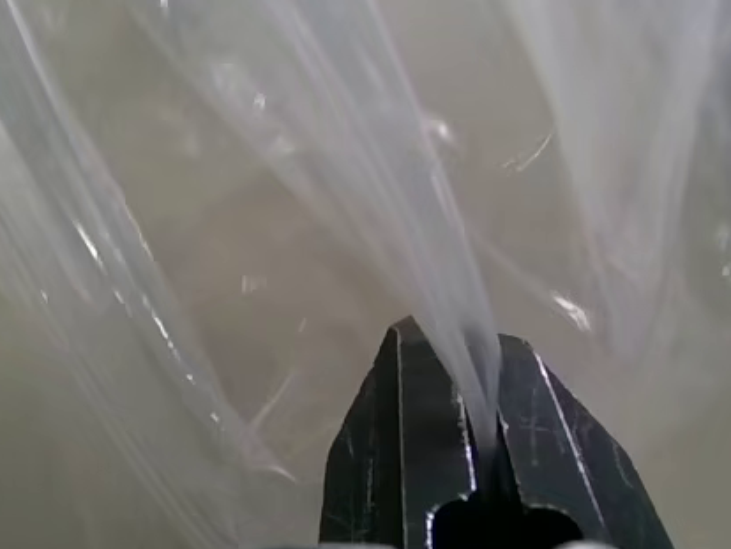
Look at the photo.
camera proximity point 0,288 vs point 334,473	point 334,473
distance from camera to point 46,465	9 cm
point 239,270 z-depth	11 cm
camera range to point 482,445	7 cm
true distance point 239,270 to point 578,445	6 cm
point 578,445 camera depth	7 cm
